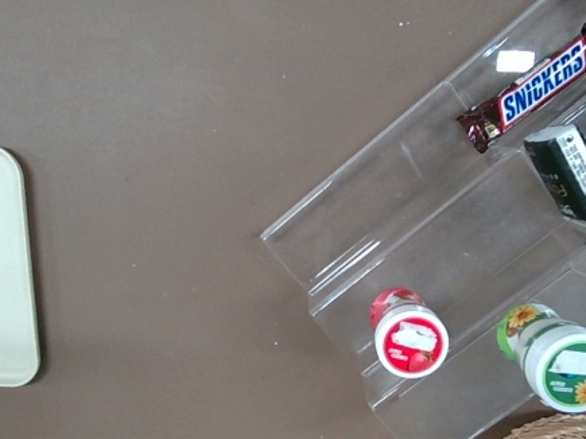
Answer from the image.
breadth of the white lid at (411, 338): 5 cm
